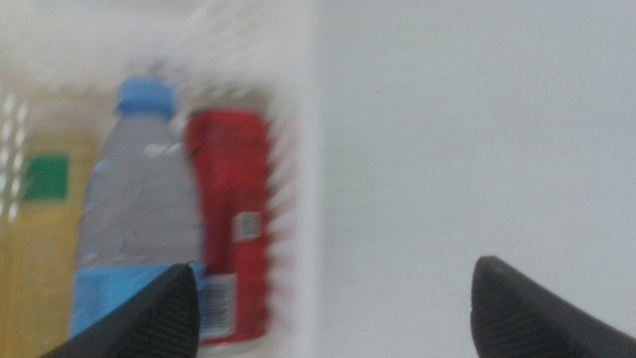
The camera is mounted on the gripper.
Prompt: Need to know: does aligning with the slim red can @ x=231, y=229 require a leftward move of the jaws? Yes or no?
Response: yes

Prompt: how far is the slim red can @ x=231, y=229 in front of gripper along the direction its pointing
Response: Roughly 13.4 cm.

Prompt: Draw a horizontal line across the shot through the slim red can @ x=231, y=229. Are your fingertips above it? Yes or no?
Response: No.

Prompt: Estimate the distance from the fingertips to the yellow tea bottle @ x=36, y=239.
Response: 23.2 cm in a straight line.

